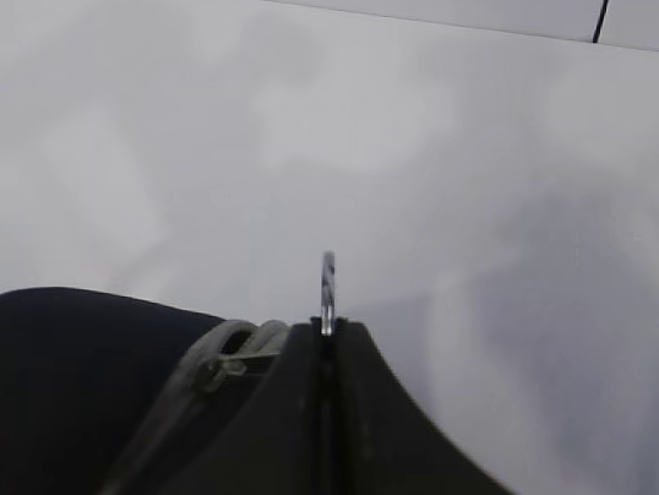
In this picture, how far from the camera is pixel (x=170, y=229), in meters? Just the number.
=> 0.415
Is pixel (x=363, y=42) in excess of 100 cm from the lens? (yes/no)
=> No.
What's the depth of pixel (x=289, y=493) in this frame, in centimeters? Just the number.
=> 6.6
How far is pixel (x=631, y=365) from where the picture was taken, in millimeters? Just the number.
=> 315
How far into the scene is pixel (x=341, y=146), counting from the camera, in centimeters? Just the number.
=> 42.2
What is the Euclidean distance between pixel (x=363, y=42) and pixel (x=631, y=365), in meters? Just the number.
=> 0.299
